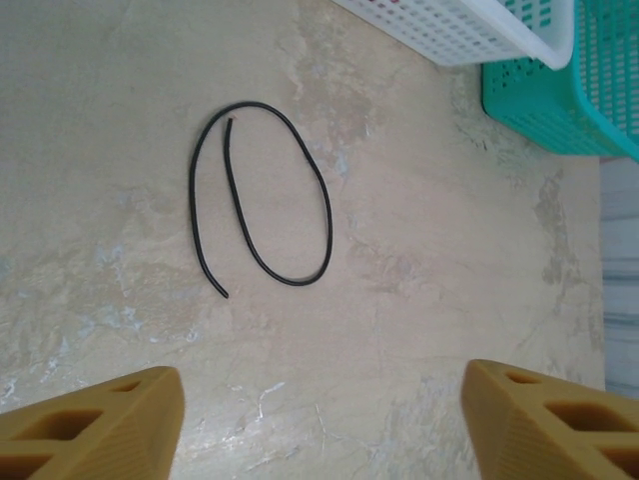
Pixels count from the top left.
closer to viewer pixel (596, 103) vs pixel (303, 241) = Pixel (303, 241)
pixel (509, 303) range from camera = 17 inches
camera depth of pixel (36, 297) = 7 inches
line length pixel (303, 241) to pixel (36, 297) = 6 inches
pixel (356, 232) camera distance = 12 inches
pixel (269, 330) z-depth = 10 inches
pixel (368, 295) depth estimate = 12 inches
